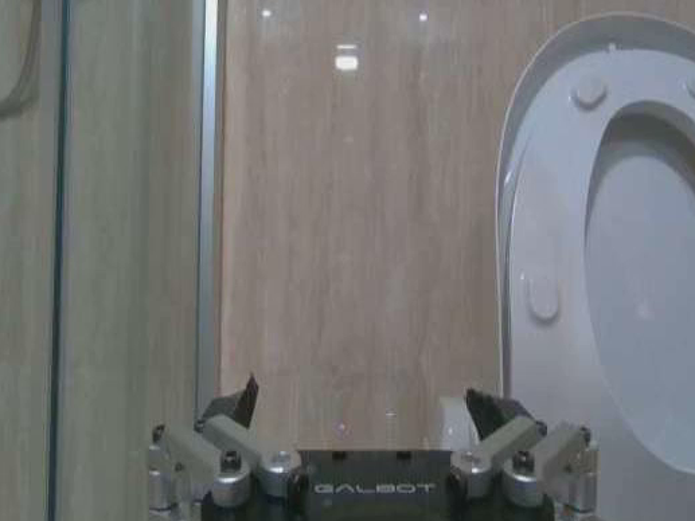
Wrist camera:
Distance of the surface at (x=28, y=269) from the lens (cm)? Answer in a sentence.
The camera is separated from the surface at (x=28, y=269) by 35 centimetres.
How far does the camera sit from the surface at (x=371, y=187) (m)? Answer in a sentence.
In camera coordinates, the surface at (x=371, y=187) has a depth of 0.74 metres.
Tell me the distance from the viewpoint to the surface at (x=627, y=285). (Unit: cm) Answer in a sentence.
In camera coordinates, the surface at (x=627, y=285) has a depth of 50 centimetres.
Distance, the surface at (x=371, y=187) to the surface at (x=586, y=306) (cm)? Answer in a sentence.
A string stretched from the surface at (x=371, y=187) to the surface at (x=586, y=306) would measure 38 centimetres.
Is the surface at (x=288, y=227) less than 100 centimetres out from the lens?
Yes
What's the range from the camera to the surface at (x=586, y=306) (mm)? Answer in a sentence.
The range from the camera to the surface at (x=586, y=306) is 441 millimetres.
